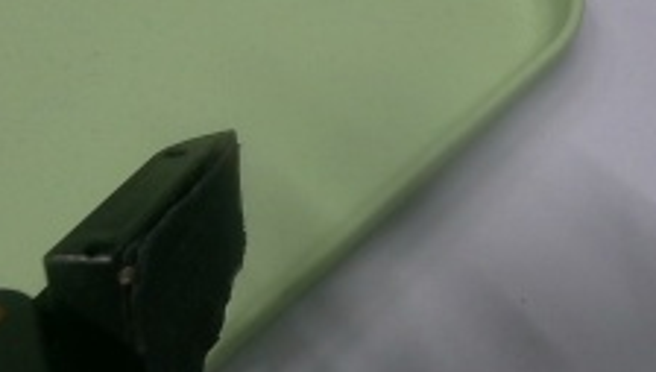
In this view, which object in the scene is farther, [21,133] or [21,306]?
[21,133]

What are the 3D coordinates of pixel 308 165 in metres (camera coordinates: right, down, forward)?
(-0.004, -0.005, 0.148)

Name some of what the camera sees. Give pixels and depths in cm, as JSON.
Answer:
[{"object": "tray", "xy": [80, 13], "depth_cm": 17.5}]

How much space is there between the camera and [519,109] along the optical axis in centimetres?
15.4

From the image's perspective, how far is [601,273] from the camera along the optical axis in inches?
5.20

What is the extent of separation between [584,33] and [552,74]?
1.8 centimetres

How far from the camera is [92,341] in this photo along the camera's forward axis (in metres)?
0.071

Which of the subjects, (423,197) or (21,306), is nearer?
(21,306)

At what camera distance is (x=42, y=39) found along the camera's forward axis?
171 millimetres

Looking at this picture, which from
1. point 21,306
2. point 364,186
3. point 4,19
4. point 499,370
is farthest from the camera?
point 4,19

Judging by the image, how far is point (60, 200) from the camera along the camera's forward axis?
147 mm

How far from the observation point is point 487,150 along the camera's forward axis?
0.489 ft

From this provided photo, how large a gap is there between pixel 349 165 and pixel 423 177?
0.058 ft

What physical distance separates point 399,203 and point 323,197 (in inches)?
0.68

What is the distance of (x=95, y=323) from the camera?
0.070 meters

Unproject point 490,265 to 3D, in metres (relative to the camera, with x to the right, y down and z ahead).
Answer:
(0.035, 0.017, 0.135)

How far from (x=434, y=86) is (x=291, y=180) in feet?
0.142

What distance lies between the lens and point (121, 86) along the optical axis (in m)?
0.162
